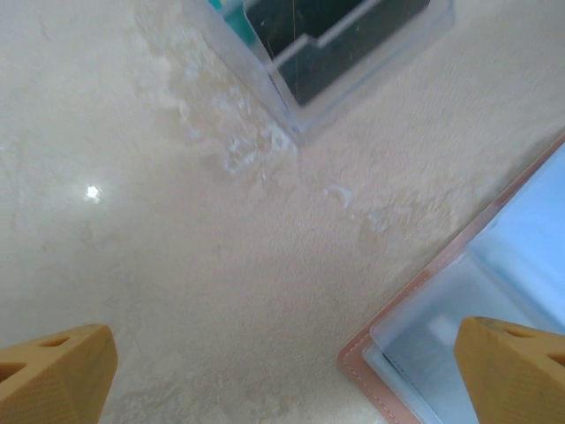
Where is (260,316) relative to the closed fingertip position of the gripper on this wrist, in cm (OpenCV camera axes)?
(-1.0, 1.8, 7.3)

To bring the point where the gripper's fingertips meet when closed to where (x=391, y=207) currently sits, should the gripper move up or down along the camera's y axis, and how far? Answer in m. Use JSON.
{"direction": "up", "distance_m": 0.036}

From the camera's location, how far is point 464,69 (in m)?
0.17

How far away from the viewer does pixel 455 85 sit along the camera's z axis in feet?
0.56

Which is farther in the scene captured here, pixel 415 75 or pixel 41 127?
pixel 41 127

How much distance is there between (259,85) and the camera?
7.25 inches

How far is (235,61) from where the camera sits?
0.656ft

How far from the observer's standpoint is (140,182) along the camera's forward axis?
0.645ft

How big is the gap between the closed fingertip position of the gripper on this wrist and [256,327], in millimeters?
77

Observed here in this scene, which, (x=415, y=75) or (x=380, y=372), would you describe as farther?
(x=415, y=75)

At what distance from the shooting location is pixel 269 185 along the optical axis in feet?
0.59

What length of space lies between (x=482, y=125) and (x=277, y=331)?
0.14 m

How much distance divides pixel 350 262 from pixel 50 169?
18.9cm

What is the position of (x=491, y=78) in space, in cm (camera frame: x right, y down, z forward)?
(10.5, -6.5, 16.9)

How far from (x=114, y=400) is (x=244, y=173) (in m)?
0.13

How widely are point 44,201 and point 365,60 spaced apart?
0.664ft

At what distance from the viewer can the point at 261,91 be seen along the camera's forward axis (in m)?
0.19

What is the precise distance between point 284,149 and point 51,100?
163 mm

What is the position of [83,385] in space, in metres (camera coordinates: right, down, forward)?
(-0.047, 0.042, 0.082)

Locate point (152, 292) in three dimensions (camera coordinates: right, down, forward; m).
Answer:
(-0.067, 0.044, 0.181)

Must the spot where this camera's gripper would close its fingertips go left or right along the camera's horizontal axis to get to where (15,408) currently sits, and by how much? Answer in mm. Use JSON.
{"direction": "left", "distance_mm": 49}

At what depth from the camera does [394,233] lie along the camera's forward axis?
163 mm

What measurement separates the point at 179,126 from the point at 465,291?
16.9cm

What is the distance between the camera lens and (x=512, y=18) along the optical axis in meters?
0.17

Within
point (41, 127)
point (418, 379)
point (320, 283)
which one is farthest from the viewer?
point (41, 127)

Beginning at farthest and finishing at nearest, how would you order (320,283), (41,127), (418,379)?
(41,127), (320,283), (418,379)
